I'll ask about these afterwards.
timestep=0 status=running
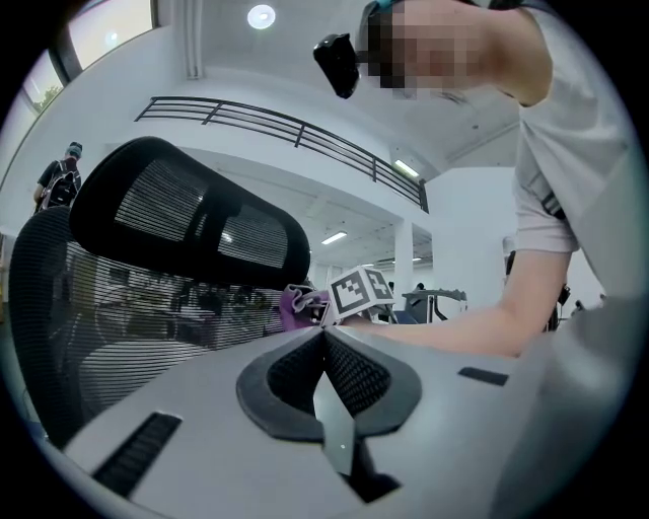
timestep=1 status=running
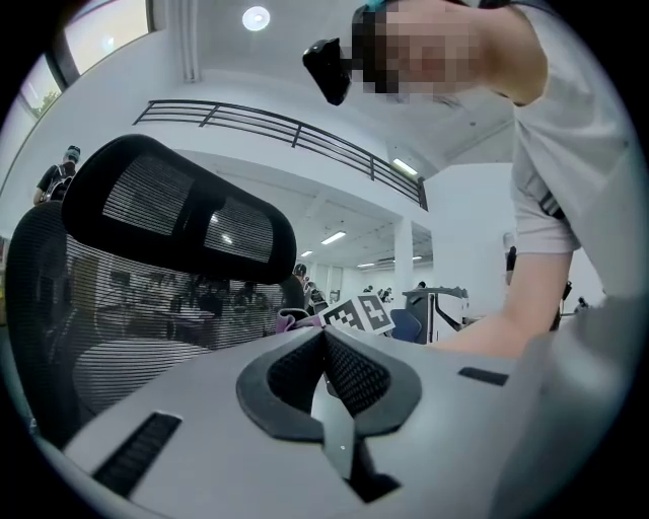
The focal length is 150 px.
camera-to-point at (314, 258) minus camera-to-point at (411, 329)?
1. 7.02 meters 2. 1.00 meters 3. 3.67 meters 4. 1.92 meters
3. 3.67 meters
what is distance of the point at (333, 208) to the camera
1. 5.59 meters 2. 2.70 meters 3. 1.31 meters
2. 2.70 meters
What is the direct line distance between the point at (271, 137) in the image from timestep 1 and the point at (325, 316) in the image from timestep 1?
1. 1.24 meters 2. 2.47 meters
2. 2.47 meters
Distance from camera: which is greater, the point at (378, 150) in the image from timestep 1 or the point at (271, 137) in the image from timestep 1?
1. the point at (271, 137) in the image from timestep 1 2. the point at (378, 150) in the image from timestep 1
2. the point at (378, 150) in the image from timestep 1
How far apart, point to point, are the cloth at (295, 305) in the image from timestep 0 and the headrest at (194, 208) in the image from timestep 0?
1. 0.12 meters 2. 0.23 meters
2. 0.23 meters
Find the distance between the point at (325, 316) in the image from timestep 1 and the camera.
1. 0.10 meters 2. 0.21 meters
2. 0.21 meters
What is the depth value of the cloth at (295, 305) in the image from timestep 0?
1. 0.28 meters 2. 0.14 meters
1. 0.28 meters
